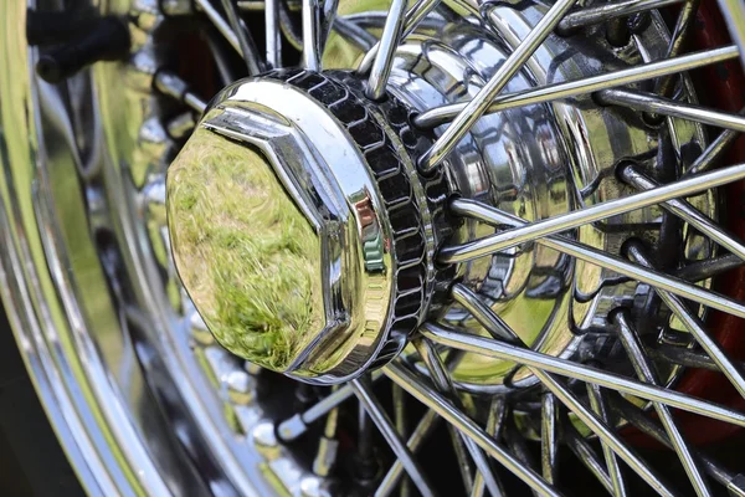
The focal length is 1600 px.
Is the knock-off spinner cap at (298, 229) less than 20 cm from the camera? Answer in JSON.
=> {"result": false}
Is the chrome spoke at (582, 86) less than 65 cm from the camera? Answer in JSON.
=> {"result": true}
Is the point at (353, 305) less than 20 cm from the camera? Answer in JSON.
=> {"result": false}
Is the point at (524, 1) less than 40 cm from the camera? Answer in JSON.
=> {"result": false}
